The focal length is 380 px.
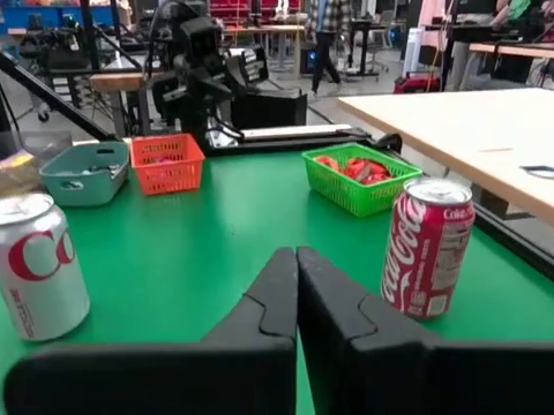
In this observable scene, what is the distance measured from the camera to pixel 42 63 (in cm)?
182.0

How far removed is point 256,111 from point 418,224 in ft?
8.183

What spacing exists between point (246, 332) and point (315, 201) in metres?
0.521

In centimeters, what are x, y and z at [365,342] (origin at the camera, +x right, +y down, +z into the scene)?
(1.3, 2.1, 5.8)

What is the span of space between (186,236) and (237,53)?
289 millimetres

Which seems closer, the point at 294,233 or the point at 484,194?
the point at 294,233

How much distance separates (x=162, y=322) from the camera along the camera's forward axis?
13.57 inches

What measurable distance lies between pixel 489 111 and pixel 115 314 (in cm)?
105.3

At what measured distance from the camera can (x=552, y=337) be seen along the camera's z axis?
34.4 cm

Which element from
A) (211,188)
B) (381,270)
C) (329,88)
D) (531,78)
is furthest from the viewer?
(329,88)

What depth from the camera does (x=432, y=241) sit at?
0.315 metres

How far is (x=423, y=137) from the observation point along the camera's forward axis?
80.1 cm

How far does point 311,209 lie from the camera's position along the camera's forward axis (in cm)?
55.3

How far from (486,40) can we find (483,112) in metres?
3.603

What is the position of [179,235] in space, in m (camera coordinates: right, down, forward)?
(-0.128, 0.037, 0.480)

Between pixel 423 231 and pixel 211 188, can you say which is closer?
pixel 423 231

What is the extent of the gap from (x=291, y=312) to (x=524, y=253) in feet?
1.559

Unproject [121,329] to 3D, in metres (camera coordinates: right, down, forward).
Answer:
(-0.143, 0.112, 0.334)

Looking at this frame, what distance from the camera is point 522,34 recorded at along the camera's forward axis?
385.1 centimetres

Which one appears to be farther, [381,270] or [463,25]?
[463,25]

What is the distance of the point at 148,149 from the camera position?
2.192 ft

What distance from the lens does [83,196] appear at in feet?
1.766

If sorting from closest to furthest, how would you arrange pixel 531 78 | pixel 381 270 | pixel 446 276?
1. pixel 446 276
2. pixel 381 270
3. pixel 531 78
